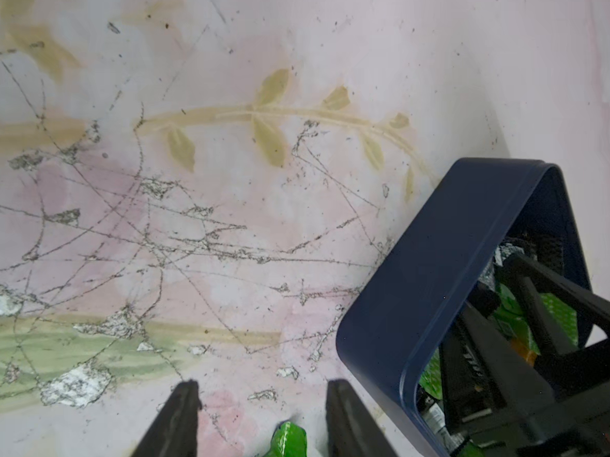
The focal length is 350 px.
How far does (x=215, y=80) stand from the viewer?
6.42 inches

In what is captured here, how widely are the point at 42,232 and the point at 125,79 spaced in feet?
0.230

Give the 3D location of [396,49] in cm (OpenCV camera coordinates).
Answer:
(5.9, -11.1, 23.1)

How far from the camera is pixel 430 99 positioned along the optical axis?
10.19 inches

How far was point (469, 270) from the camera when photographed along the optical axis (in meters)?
0.219

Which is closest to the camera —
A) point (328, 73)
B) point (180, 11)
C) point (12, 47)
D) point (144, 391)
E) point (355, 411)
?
point (355, 411)

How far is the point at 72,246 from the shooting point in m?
0.139

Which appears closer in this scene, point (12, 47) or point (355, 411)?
point (355, 411)

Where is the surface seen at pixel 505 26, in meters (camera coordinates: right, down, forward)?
(0.163, -0.156, 0.298)

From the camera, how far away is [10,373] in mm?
134

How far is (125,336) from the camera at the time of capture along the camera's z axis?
0.523 ft

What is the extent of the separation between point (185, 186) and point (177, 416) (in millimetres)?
108

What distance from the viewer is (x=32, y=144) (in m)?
0.124

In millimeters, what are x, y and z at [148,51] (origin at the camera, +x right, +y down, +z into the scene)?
(-70, -74, 143)

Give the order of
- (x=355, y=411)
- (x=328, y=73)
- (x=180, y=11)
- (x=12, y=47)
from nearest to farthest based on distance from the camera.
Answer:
(x=355, y=411), (x=12, y=47), (x=180, y=11), (x=328, y=73)

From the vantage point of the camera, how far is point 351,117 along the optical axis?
21.8 centimetres

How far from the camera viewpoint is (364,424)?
80mm

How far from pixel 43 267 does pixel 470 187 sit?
0.859 ft

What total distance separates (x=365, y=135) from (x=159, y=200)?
0.444 ft

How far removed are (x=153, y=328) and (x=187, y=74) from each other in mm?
117

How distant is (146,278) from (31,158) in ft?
0.224

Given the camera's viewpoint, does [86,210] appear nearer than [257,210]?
Yes

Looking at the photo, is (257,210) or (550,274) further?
(550,274)
